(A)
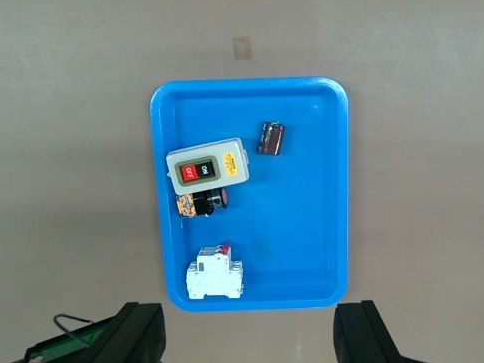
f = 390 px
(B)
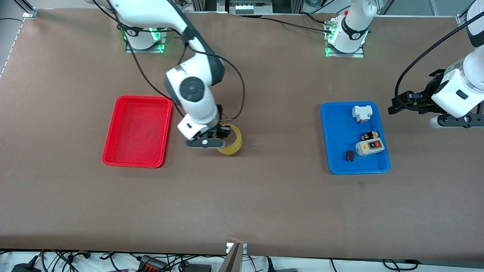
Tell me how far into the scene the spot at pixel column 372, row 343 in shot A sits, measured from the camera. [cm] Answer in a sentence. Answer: In camera coordinates, the spot at pixel column 372, row 343 in shot A has a depth of 12.3 centimeters.
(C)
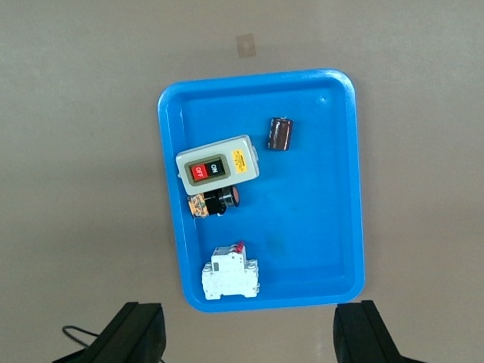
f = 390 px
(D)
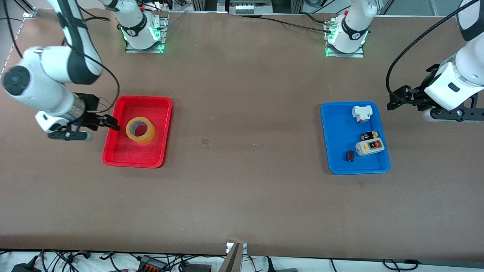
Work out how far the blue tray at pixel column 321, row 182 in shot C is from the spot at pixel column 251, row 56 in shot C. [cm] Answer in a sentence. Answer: The straight-line distance between the blue tray at pixel column 321, row 182 in shot C and the spot at pixel column 251, row 56 in shot C is 20.2 centimeters.
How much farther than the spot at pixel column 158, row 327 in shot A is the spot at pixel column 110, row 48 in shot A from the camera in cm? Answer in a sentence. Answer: The depth offset of the spot at pixel column 110, row 48 in shot A relative to the spot at pixel column 158, row 327 in shot A is 38.5 centimeters.
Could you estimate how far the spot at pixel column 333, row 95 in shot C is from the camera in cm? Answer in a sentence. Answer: Measured from the camera, the spot at pixel column 333, row 95 in shot C is 52.1 centimeters away.
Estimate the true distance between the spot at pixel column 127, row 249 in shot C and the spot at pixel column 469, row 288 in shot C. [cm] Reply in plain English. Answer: Straight-line distance, the spot at pixel column 127, row 249 in shot C to the spot at pixel column 469, row 288 in shot C: 52.4 centimeters.
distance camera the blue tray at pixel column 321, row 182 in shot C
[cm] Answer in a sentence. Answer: The estimated depth of the blue tray at pixel column 321, row 182 in shot C from the camera is 55.3 centimeters.
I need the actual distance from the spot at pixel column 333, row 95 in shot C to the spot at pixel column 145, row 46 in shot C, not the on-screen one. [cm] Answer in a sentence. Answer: The real-world distance between the spot at pixel column 333, row 95 in shot C and the spot at pixel column 145, row 46 in shot C is approximately 26.6 centimeters.
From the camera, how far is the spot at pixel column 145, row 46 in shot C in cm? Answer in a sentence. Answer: The distance from the camera to the spot at pixel column 145, row 46 in shot C comes out to 54.0 centimeters.
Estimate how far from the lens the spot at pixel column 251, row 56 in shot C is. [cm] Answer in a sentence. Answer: The distance from the camera to the spot at pixel column 251, row 56 in shot C comes out to 52.8 centimeters.
